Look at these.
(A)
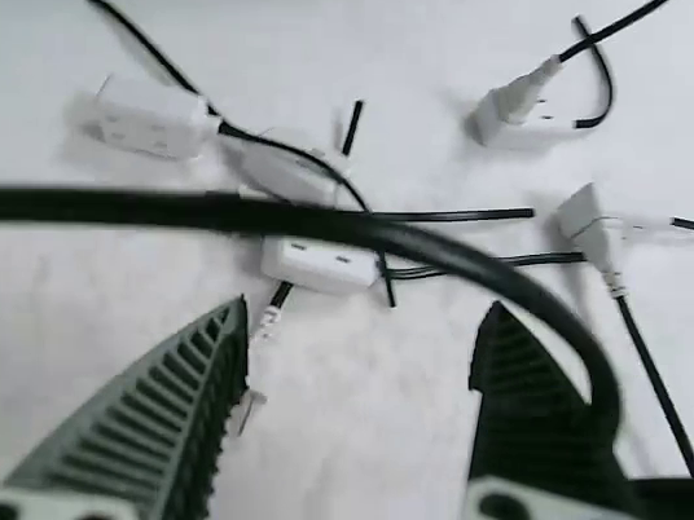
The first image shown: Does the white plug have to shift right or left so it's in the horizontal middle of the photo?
left
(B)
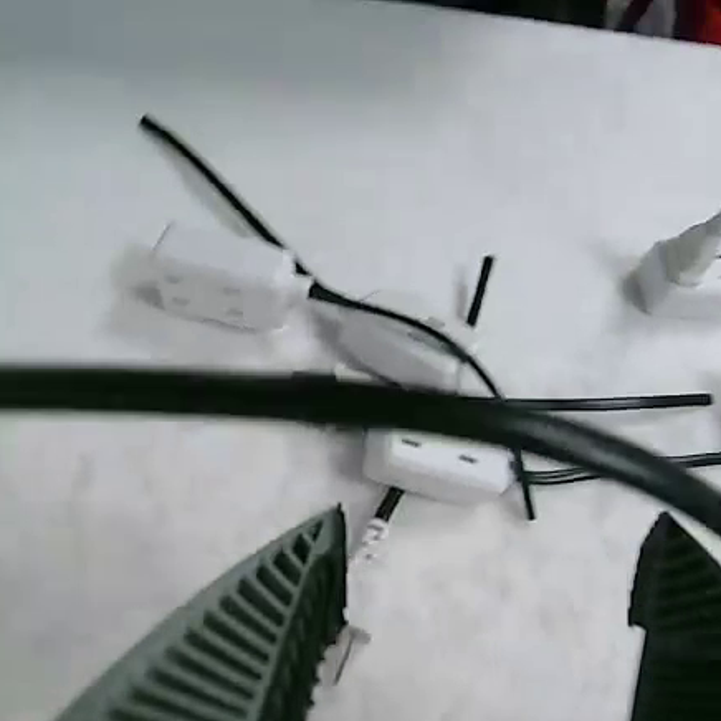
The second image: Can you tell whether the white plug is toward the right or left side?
right
